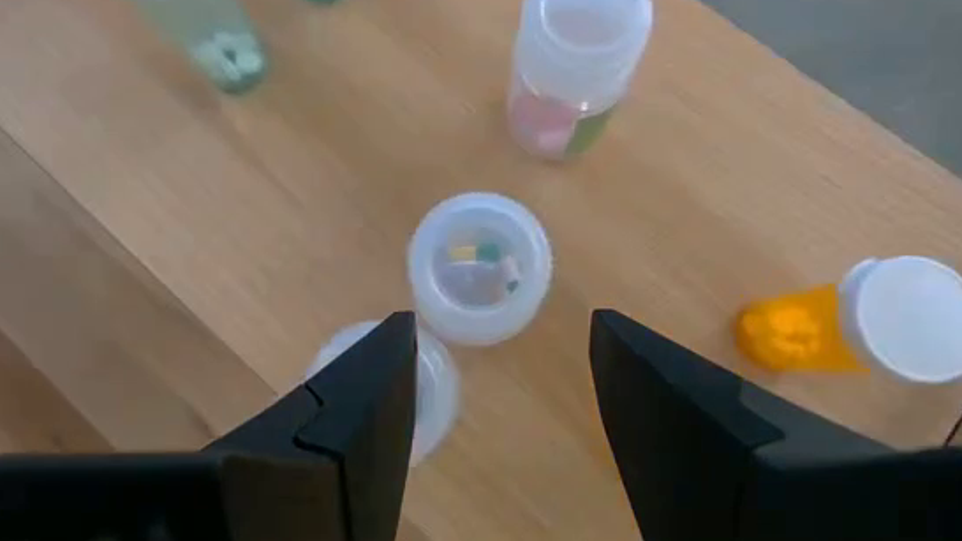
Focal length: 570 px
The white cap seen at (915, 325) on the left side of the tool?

No

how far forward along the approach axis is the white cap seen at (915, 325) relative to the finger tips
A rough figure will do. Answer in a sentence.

It's 7 millimeters.

